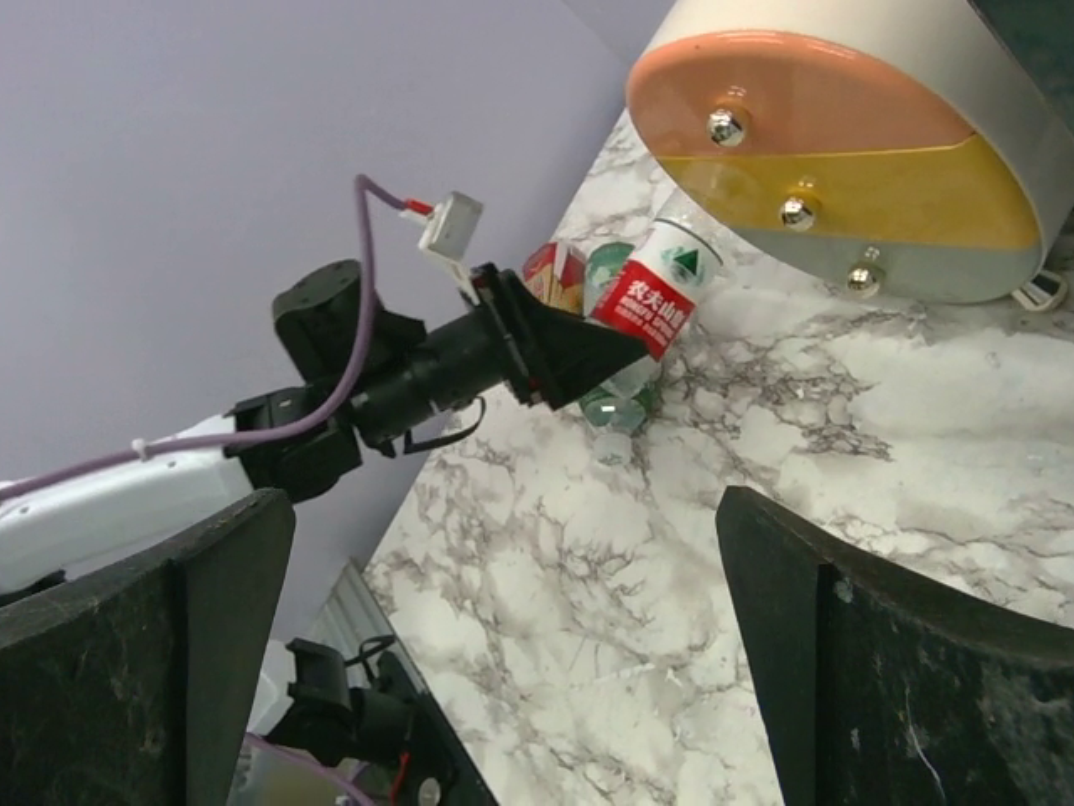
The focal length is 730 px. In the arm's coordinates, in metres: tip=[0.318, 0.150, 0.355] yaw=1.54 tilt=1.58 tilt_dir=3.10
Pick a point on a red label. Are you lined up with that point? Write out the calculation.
Red label: at (645, 306)
Where the gripper would land if lowered vertically: (1058, 777)
Error right in the image ≈ -0.102 m
Error up in the image ≈ 0.316 m
Image right, in the arm's axes = (cos(yaw), sin(yaw)) = (cos(1.54), sin(1.54)) = (0.031, 1.000)
Image up, in the arm's axes = (-sin(yaw), cos(yaw)) = (-1.000, 0.031)
Move = error right × image right + error up × image up = -0.102 × (0.031, 1.000) + 0.316 × (-1.000, 0.031) = (-0.319, -0.092) m
New position = tip + move = (0.318, 0.150) + (-0.319, -0.092) = (-0.001, 0.058) m
Length of the move = √((-0.319)² + (-0.092)²) = 0.332 m
Lined up (within 0.02 m)? 0.332 ≥ 0.02, so no
